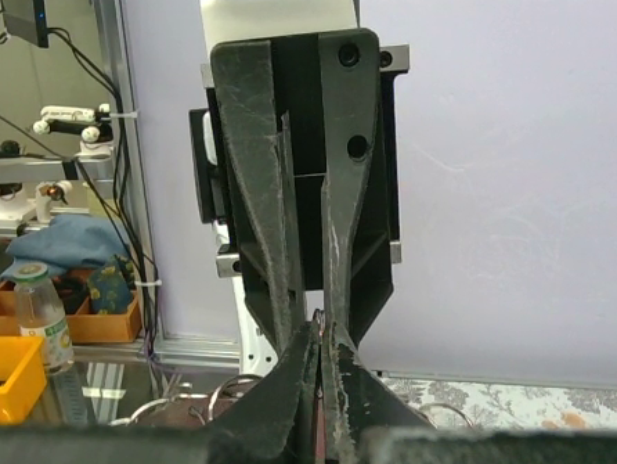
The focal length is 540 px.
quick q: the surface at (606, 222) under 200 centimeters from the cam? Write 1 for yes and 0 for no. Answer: 1
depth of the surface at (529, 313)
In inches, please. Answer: 32.8 inches.
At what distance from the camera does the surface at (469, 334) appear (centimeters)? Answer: 85.7 centimeters.
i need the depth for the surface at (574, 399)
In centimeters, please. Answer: 76.8 centimeters.
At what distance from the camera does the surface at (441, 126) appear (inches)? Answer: 29.3 inches.
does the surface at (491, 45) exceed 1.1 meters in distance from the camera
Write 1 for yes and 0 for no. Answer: 0
